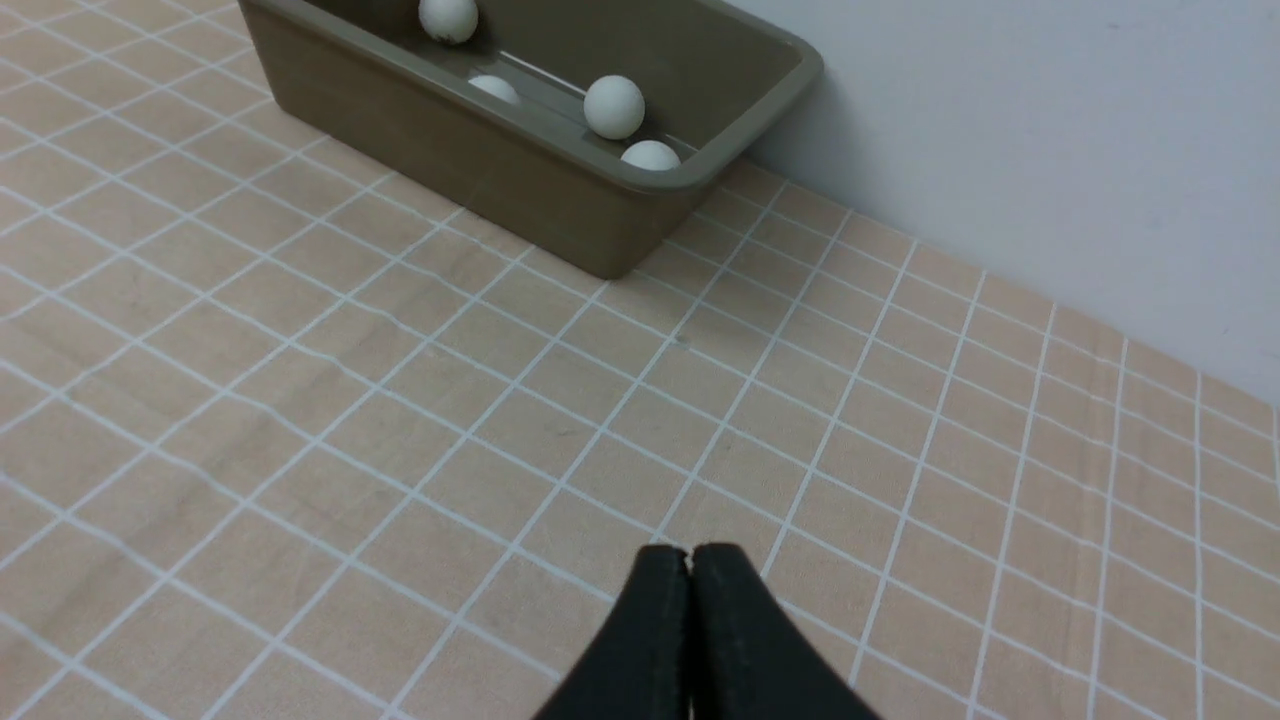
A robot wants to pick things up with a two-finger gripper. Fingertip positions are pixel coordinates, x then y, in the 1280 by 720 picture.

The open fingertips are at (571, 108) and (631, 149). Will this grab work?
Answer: Yes

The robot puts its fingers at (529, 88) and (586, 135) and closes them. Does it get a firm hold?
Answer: No

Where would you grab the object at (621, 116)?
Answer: [[566, 107], [653, 145]]

